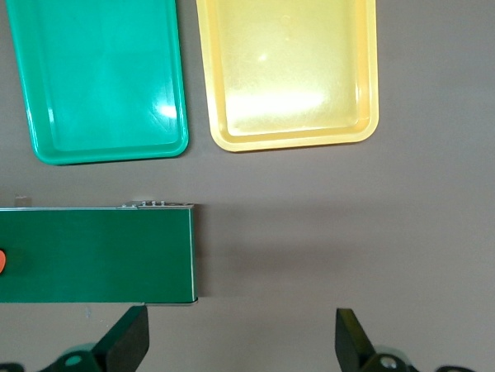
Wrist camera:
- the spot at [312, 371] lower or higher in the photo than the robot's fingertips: lower
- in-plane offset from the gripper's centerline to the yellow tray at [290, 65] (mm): 54 to the right; 233 up
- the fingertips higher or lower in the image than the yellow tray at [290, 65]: lower
